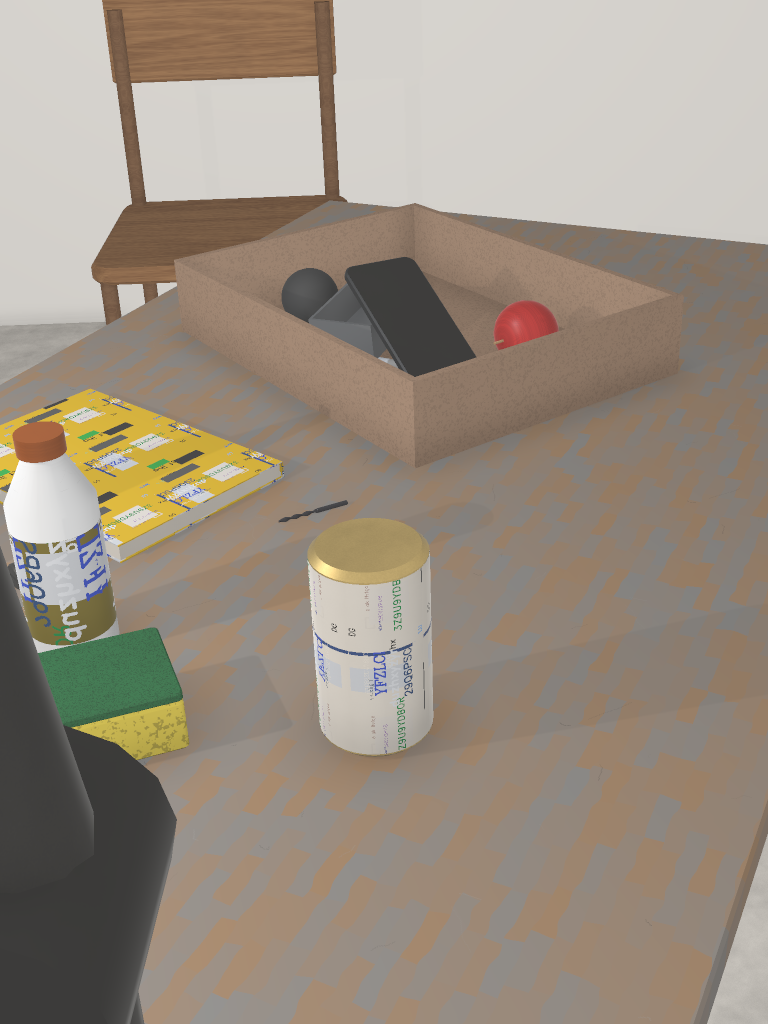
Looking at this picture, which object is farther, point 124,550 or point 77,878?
point 124,550

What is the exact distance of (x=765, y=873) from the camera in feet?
5.098

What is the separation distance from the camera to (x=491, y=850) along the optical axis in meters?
0.662

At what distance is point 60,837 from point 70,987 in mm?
42

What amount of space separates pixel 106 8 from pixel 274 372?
1.479 metres

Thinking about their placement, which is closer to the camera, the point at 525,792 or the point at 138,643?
the point at 525,792

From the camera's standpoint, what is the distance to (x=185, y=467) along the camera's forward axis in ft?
3.356

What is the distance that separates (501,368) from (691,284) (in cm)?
43.5

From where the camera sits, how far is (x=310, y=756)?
732 millimetres

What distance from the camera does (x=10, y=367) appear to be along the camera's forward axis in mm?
3044

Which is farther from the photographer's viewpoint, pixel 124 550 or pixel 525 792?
pixel 124 550

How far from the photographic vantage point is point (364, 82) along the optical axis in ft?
9.894

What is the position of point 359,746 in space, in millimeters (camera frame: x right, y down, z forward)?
(-14, 131, 723)

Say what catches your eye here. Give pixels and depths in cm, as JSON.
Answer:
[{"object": "book", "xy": [145, 468], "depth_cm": 102.4}, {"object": "can", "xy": [372, 635], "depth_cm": 68.5}]

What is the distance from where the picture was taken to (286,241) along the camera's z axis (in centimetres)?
135.2

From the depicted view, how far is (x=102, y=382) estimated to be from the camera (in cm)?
121.6

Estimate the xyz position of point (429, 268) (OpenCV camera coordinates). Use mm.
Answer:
(51, -271, 1443)

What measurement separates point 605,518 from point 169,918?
1.526ft
